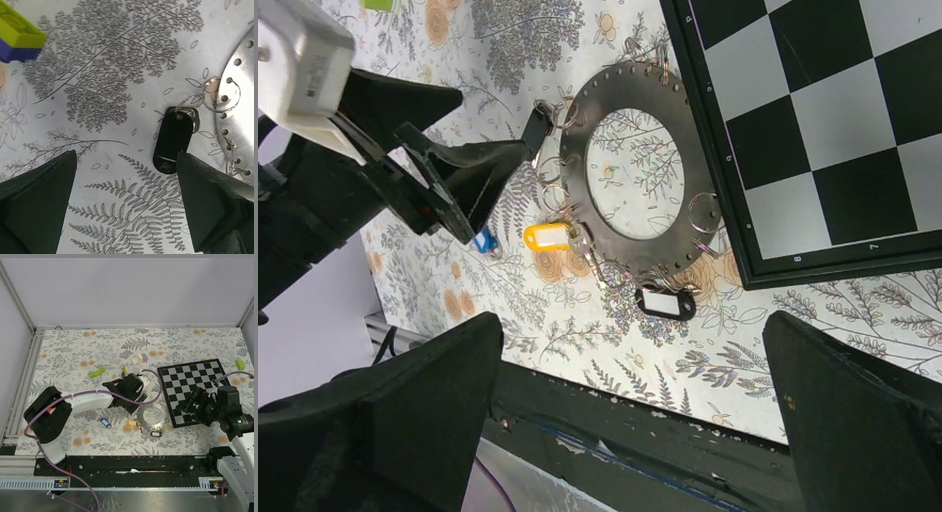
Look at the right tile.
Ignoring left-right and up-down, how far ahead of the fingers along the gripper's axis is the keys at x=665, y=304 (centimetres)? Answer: Approx. 9.7 centimetres.
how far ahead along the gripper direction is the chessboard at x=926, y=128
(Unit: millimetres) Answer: Approx. 68 millimetres.
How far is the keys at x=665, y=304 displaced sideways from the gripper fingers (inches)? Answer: 0.8 inches to the right.
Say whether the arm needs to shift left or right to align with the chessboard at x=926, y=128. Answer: Right.
